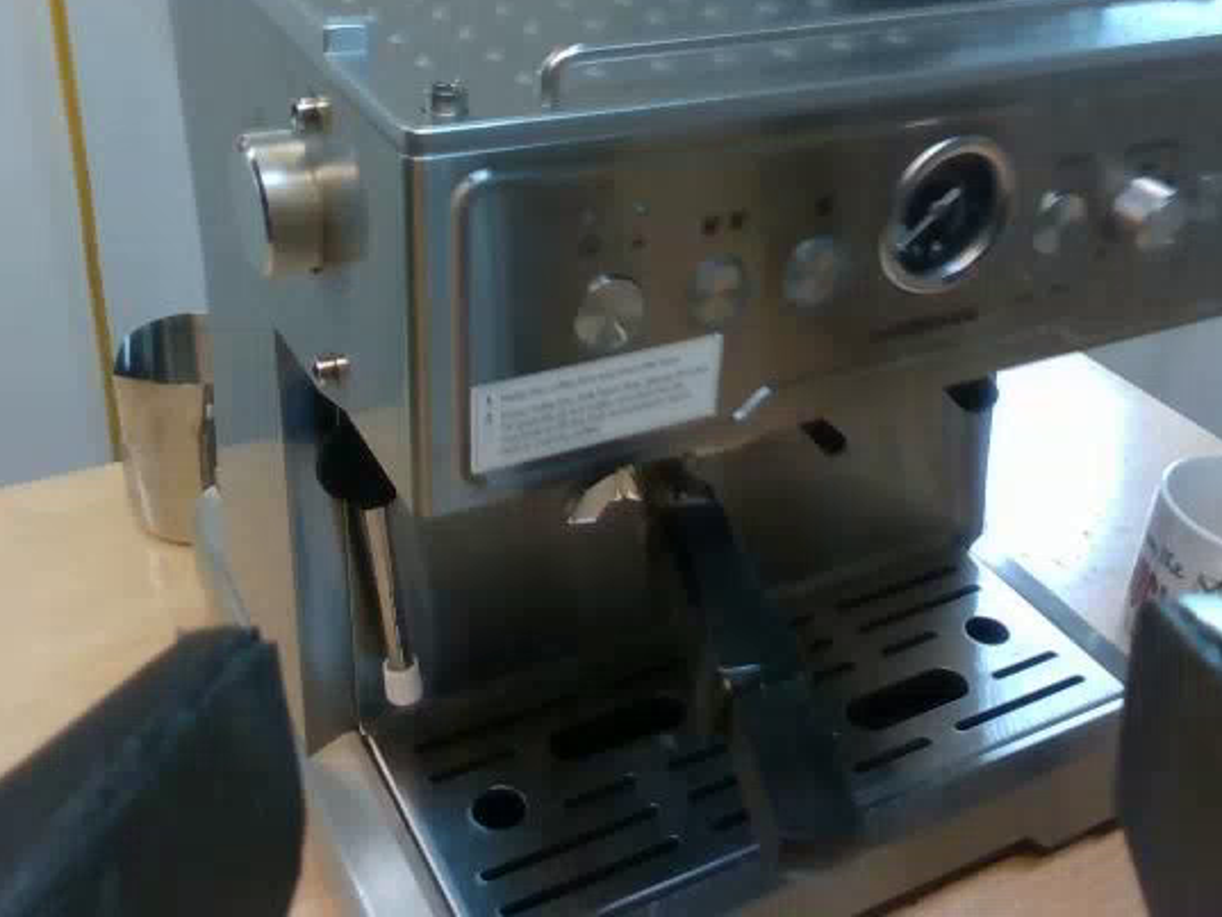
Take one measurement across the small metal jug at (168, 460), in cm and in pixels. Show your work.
True span ≈ 11.0 cm
Edge pixels: (157, 318), (176, 545)
Span in pixels = √((176 − 157)² + (545 − 318)²) = 228 px
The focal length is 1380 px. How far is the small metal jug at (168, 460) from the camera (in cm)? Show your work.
Depth = focal length × true span ÷ span in pixels = 1380 × 11.0 ÷ 228 = 66.6 cm
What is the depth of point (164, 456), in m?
0.650
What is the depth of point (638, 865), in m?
0.458
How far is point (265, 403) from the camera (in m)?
0.455
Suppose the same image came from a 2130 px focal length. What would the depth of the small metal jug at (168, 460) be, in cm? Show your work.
Depth = focal length × true span ÷ span in pixels = 2130 × 11.0 ÷ 228 = 102.8 cm
